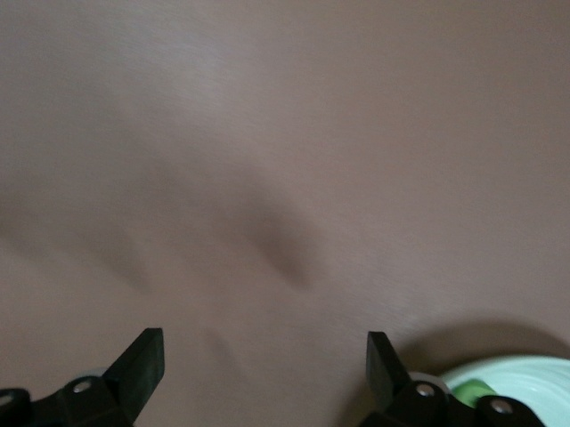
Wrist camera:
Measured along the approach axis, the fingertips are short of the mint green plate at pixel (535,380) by 1.6 in.
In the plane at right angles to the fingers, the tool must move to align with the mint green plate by 6.3 in to the right and 1.6 in down.
